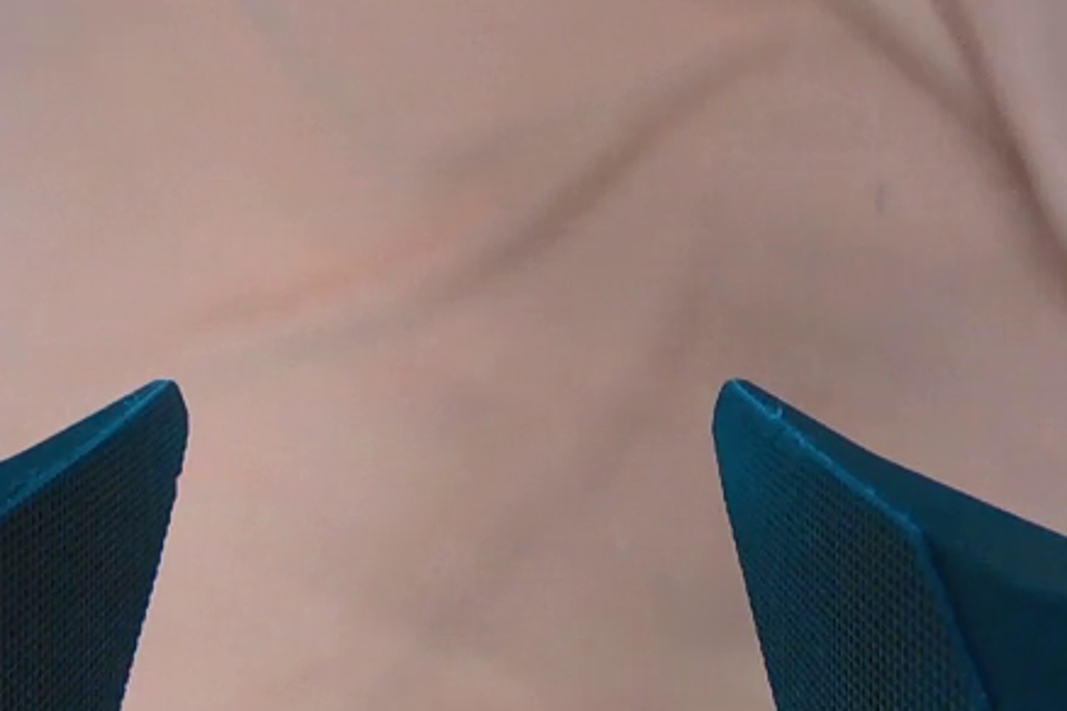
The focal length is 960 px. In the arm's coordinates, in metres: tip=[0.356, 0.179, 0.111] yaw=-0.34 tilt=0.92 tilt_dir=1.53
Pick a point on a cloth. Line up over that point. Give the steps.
Cloth: at (447, 74)
Spot straight below the gripper: (595, 350)
Offset right in the image ≈ -0.040 m
Offset up in the image ≈ 0.072 m
Image right, in the arm's axes = (cos(yaw), sin(yaw)) = (cos(-0.34), sin(-0.34)) = (0.943, -0.333)
Image up, in the arm's axes = (-sin(yaw), cos(yaw)) = (0.333, 0.943)
Move = offset right · image right + offset up · image up = -0.040 · (0.943, -0.333) + 0.072 · (0.333, 0.943) = (-0.014, 0.081) m
Target = tip + move = (0.356, 0.179) + (-0.014, 0.081) = (0.342, 0.260) m
Length of the move = √((-0.014)² + 0.081²) = 0.082 m
Lined up before the move (within 0.02 m)? 0.082 ≥ 0.02, so no
